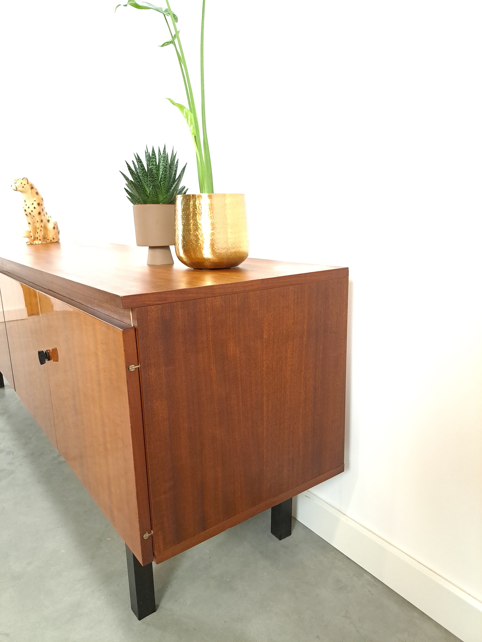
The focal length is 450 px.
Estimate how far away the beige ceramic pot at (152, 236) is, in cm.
101.3
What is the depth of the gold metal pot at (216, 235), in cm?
92.1
